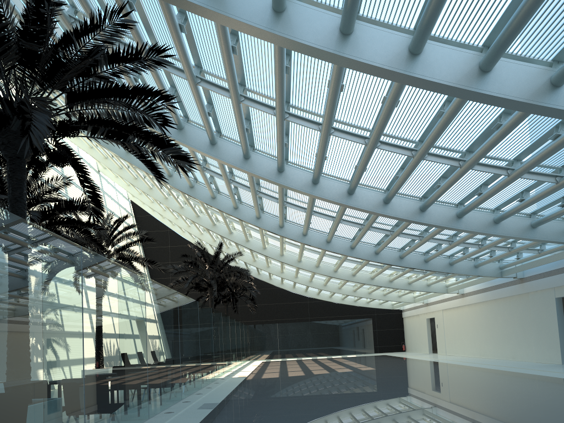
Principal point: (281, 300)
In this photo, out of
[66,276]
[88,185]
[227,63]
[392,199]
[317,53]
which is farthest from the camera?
[392,199]

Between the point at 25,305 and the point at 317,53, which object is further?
the point at 317,53

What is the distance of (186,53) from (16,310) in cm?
617

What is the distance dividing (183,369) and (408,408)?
5785mm

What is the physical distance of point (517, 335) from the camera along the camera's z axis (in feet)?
63.0

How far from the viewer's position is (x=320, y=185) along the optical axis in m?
12.5

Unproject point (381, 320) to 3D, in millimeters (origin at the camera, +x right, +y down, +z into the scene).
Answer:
(7660, 1496, 36998)

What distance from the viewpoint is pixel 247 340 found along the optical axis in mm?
33764

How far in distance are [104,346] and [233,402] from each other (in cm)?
477

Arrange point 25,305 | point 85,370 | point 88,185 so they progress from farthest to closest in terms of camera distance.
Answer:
point 88,185 → point 85,370 → point 25,305

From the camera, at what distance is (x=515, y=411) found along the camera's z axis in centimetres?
778

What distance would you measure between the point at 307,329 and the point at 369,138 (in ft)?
88.3

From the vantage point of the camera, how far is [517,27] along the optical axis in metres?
5.46

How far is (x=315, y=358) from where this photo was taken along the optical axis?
3383 centimetres

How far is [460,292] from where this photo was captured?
2437cm

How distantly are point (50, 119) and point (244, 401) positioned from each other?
725 cm

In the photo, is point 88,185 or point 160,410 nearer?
point 88,185

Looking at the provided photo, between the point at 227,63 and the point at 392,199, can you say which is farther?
the point at 392,199

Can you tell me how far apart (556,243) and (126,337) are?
10.9 meters

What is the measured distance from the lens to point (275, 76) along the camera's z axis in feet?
26.4

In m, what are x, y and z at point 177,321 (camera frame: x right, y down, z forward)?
(-2.53, 0.51, 11.58)

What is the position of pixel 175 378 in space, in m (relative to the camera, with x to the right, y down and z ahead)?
(-2.46, 1.80, 11.13)

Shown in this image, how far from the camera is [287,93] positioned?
925 cm
